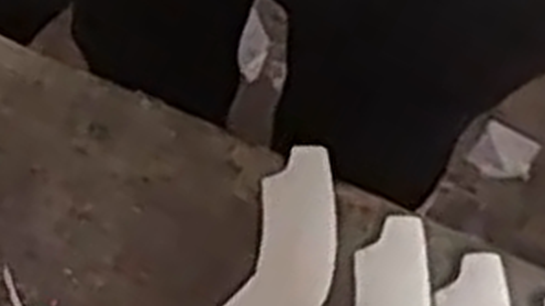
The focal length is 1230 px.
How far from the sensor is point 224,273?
504mm

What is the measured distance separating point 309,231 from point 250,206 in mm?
26

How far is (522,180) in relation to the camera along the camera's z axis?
1.271 metres

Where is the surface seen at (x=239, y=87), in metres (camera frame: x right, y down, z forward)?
(-0.028, -0.055, 1.027)

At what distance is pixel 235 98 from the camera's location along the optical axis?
1.031 meters

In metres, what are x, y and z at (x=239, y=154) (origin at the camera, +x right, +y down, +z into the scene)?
(-0.014, 0.001, 0.517)

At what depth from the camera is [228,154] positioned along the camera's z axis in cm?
51.6

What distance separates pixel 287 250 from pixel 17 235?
0.111 meters

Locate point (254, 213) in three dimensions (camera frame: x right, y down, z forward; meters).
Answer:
(-0.008, 0.025, 0.512)

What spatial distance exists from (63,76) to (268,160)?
0.309 ft

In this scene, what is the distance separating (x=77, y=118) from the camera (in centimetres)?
51.5

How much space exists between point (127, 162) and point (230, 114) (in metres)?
0.522

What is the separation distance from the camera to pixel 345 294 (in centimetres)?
50.8

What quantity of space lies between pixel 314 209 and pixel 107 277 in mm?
90

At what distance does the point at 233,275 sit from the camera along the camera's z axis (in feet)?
1.655

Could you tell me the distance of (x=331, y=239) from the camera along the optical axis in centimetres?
51.1

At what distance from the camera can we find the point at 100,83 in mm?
519
